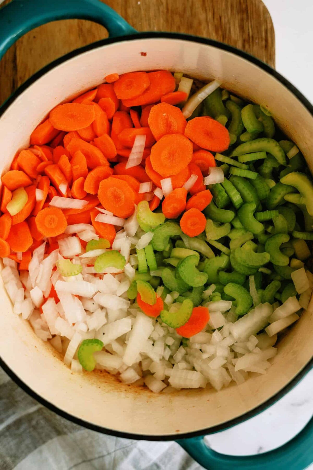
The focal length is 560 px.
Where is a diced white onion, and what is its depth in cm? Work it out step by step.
Pixel: (199, 97)
Endpoints: (182, 113), (217, 80)
Apparent span = √((217 − 182)² + (113 − 80)²) = 48 px
Physical span ≈ 3.5 cm
Depth = focal length × physical span / apparent span = 560 × 3.5 / 48 = 40.8 cm
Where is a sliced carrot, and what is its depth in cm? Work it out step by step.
Pixel: (208, 134)
Endpoints: (187, 123), (229, 144)
Apparent span = √((229 − 187)² + (144 − 123)²) = 47 px
Physical span ≈ 3.4 cm
Depth = focal length × physical span / apparent span = 560 × 3.4 / 47 = 40.5 cm
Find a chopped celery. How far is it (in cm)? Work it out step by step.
Pixel: (88, 353)
Endpoints: (85, 370), (93, 339)
Apparent span = √((93 − 85)² + (370 − 339)²) = 32 px
Physical span ≈ 2.2 cm
Depth = focal length × physical span / apparent span = 560 × 2.2 / 32 = 38.5 cm
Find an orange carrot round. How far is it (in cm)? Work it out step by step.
Pixel: (154, 89)
Endpoints: (125, 105), (172, 75)
Apparent span = √((172 − 125)² + (105 − 75)²) = 56 px
Physical span ≈ 4.1 cm
Depth = focal length × physical span / apparent span = 560 × 4.1 / 56 = 41.0 cm
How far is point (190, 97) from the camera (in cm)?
42.2
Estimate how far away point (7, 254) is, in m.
0.408
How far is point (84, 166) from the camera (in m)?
0.413
